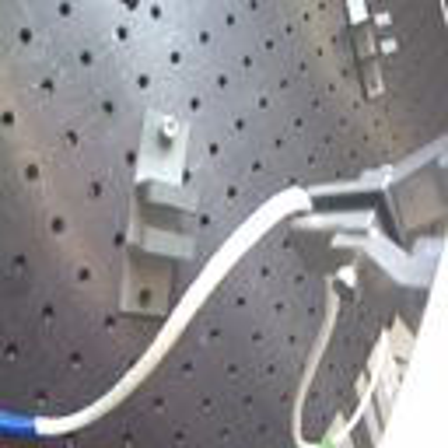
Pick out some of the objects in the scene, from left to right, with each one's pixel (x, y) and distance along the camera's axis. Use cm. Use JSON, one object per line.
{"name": "gray plastic bracket", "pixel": [159, 194], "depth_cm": 17.7}
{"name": "silver metal bolt", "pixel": [169, 131], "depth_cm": 20.0}

